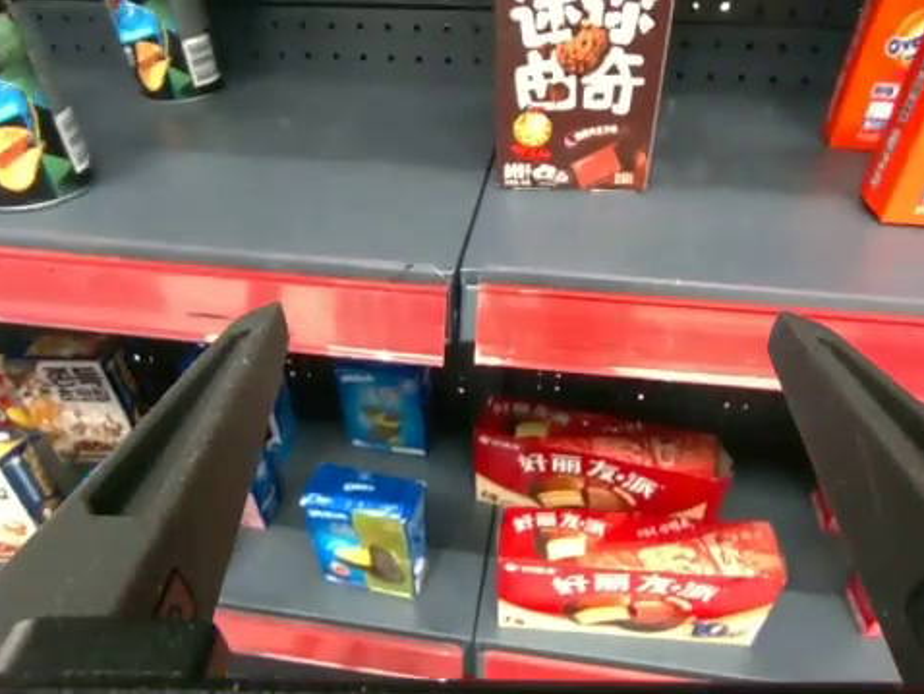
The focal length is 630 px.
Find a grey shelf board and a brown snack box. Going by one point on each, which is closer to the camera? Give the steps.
Grey shelf board: at (810, 646), depth ≈ 54.9 cm
Brown snack box: at (578, 47), depth ≈ 31.3 cm
Comparison: 31.3 < 54.9
Closer to the camera: brown snack box
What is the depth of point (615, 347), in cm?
29.5
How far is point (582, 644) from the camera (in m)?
0.555
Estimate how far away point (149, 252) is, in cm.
31.8
